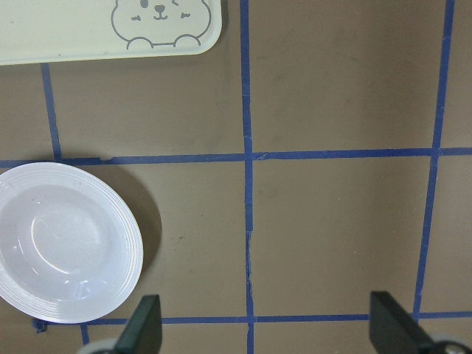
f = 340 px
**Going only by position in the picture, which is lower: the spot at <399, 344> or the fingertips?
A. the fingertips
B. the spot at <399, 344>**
B. the spot at <399, 344>

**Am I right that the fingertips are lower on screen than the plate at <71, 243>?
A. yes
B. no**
A. yes

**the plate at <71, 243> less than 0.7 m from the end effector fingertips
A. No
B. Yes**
B. Yes

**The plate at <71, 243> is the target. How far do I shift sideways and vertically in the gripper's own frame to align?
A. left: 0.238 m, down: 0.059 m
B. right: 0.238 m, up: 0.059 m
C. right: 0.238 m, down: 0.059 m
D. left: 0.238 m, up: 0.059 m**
A. left: 0.238 m, down: 0.059 m

